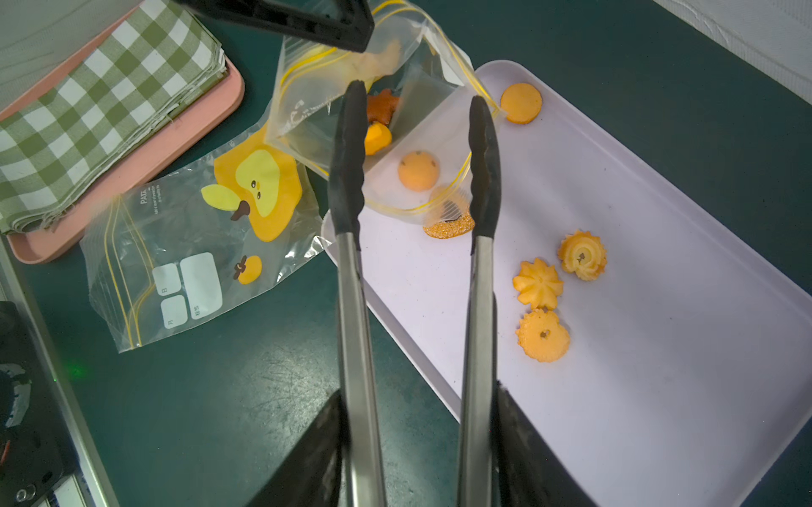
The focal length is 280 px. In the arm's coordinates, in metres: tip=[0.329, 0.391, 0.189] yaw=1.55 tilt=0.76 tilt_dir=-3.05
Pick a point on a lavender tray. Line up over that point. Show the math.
Lavender tray: pixel (658, 372)
Going straight down, the gripper lands at: (436, 364)
Gap right in the image ≈ 0.183 m
Gap up in the image ≈ -0.003 m
Image right, in the arm's axes = (cos(yaw), sin(yaw)) = (cos(1.55), sin(1.55)) = (0.021, 1.000)
Image up, in the arm's axes = (-sin(yaw), cos(yaw)) = (-1.000, 0.021)
Move = gap right × image right + gap up × image up = 0.183 × (0.021, 1.000) + (-0.003) × (-1.000, 0.021) = (0.007, 0.183) m
Target = tip + move = (0.329, 0.391) + (0.007, 0.183) = (0.336, 0.574) m
Distance to move = √(0.007² + 0.183²) = 0.183 m
Lined up to begin with (within 0.02 m)? 0.183 ≥ 0.02, so no
